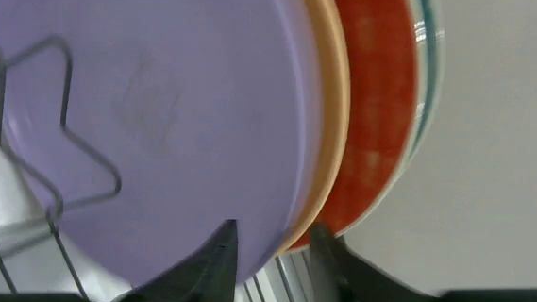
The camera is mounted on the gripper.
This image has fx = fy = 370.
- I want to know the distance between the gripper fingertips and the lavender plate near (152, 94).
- 3.1 inches away.
